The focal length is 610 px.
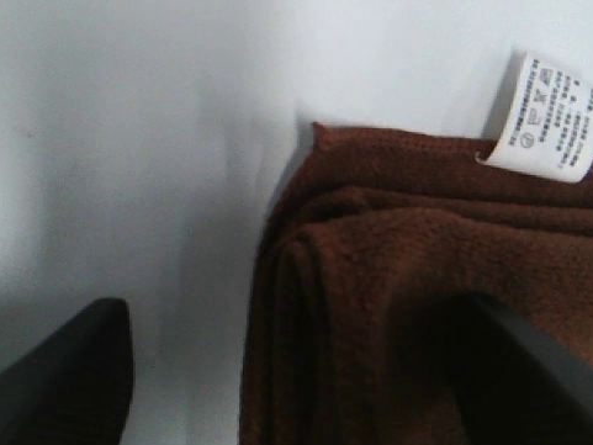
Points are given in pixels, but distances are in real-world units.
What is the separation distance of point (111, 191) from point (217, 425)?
56 mm

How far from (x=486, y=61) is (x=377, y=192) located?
4.8 cm

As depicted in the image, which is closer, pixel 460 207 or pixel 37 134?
pixel 37 134

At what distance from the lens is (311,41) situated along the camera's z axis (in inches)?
5.41

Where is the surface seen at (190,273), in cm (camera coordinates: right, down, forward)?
(-2.3, 1.1, 13.2)

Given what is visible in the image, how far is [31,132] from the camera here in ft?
0.388

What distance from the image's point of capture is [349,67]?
5.56 inches

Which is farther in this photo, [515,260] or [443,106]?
[443,106]

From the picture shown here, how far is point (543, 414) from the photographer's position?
0.289 ft

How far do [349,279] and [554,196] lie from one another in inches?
3.02

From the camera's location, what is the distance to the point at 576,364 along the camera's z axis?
0.093 meters

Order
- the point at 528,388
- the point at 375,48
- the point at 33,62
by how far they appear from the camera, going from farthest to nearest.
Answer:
the point at 375,48 > the point at 33,62 > the point at 528,388

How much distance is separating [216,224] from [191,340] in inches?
1.00

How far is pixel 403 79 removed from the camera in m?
0.147

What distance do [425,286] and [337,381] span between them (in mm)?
26

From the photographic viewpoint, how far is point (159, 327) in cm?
13.1

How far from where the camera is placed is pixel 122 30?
12.3 cm

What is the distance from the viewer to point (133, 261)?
128 millimetres

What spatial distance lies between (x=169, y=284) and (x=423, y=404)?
5.7cm

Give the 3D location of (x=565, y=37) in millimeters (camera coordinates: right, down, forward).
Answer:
(73, -50, 163)

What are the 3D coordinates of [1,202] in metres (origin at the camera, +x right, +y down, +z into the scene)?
(-0.057, -0.004, 0.118)

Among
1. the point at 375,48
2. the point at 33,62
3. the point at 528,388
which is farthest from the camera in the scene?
the point at 375,48
